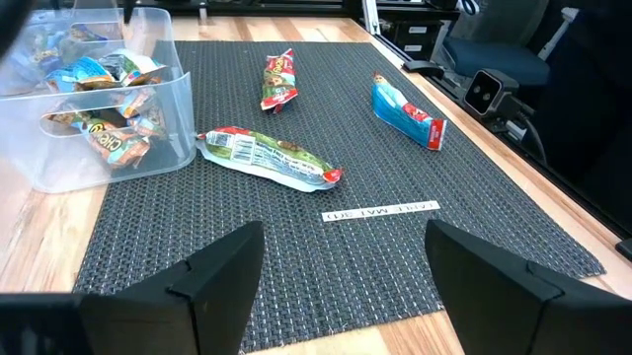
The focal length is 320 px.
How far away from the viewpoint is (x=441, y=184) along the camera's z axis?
0.985 ft

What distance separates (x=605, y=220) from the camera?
28.7 cm

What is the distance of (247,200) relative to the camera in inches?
10.23

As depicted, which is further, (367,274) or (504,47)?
(504,47)

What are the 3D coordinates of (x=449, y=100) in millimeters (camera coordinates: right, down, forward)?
(180, -111, 437)

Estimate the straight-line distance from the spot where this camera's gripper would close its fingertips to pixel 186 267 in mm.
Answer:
55

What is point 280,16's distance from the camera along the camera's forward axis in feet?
2.175

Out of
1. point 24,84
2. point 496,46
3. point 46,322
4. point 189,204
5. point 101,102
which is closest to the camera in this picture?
point 46,322

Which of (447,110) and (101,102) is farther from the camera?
(447,110)

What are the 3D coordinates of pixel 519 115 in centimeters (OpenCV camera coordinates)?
(22.6, -7.3, 35.6)

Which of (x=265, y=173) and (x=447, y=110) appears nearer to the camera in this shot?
(x=265, y=173)

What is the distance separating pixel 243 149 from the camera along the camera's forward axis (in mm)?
280

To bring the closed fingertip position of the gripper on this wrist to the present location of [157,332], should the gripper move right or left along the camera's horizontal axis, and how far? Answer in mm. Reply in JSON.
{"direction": "left", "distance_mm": 35}

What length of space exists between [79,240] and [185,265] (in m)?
0.198

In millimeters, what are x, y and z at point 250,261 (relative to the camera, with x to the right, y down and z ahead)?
(-19, 23, 91)

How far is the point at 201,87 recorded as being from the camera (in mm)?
396

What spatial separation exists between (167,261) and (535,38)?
226.6cm

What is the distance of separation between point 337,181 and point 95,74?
0.220 metres

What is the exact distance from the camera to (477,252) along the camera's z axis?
7.8 centimetres

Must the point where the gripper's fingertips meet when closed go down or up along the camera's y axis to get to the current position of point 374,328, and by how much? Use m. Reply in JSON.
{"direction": "down", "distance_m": 0.071}

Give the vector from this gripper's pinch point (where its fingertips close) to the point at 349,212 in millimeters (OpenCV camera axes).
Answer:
(15, 7, 152)

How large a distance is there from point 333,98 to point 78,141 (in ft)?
0.896

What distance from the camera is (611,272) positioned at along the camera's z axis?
0.794ft

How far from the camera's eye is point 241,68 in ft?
1.471

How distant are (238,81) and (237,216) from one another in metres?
0.235

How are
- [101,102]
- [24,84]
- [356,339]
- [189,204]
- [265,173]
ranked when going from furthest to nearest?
1. [24,84]
2. [265,173]
3. [189,204]
4. [101,102]
5. [356,339]
